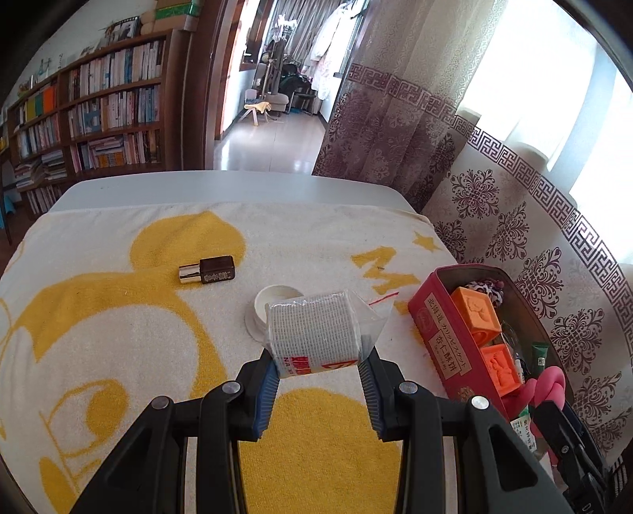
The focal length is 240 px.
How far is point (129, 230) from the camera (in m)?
0.25
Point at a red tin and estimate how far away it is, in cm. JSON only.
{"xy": [442, 328], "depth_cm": 22.1}
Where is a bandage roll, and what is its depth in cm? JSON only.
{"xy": [312, 332], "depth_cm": 10.4}
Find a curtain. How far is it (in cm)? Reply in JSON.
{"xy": [514, 221], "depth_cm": 35.2}
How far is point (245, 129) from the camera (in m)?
2.58
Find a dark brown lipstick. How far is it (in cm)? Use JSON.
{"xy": [208, 270], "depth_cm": 22.4}
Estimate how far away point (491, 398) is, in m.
0.15
